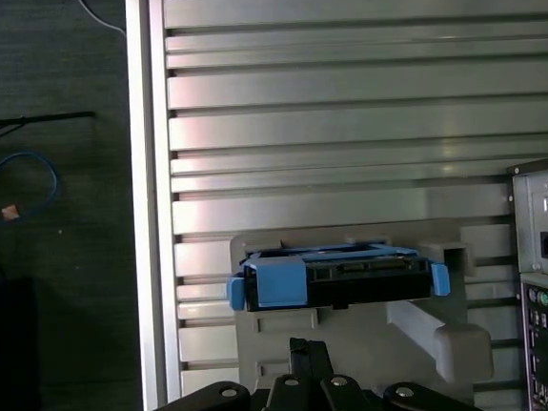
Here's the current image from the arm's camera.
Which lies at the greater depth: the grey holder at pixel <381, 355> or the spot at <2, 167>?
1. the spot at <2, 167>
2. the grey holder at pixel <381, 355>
1
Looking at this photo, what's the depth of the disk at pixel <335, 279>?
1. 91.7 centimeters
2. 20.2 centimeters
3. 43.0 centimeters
2
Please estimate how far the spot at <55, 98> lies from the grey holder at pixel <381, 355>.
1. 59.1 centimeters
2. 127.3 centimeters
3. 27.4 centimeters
2
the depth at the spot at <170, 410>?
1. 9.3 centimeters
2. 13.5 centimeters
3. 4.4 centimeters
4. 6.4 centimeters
1
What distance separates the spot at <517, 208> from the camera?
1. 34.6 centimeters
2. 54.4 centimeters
1
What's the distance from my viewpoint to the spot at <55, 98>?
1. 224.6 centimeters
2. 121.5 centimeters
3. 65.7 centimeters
2
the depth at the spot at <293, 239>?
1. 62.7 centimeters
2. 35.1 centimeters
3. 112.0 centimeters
2
